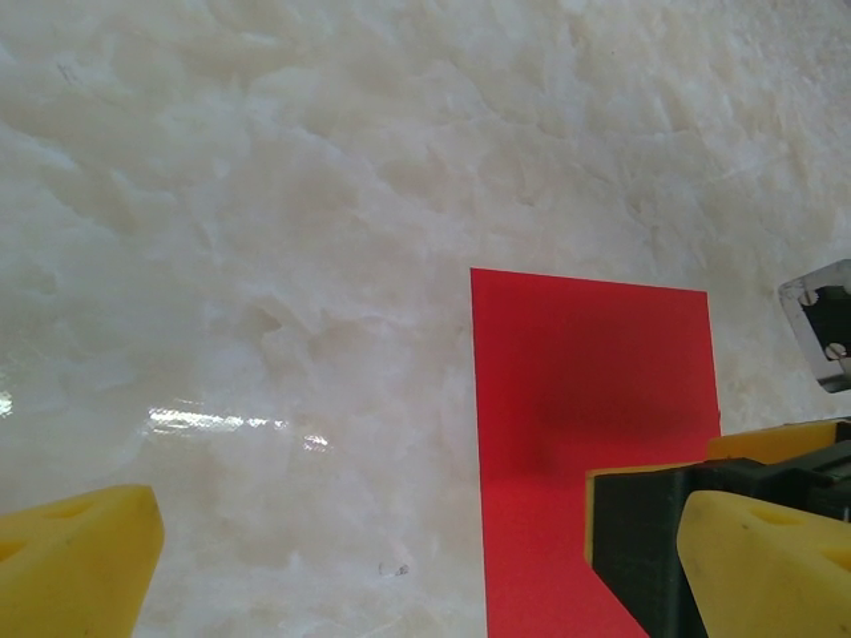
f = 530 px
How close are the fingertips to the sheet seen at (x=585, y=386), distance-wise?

Approximately 19.3 centimetres.

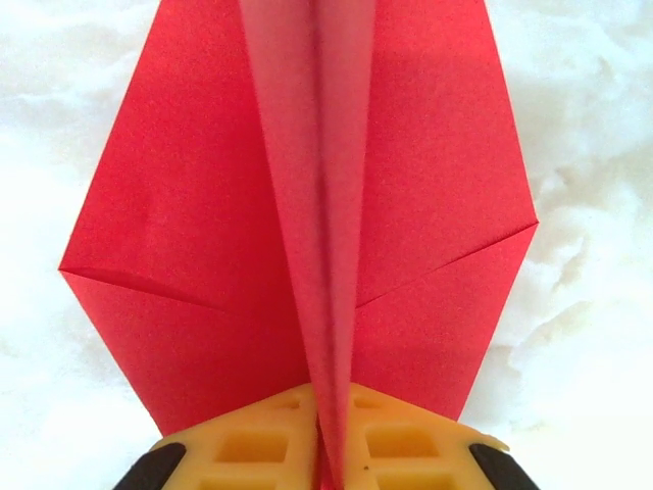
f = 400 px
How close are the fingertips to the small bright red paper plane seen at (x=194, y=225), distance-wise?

Approximately 5.0 centimetres.

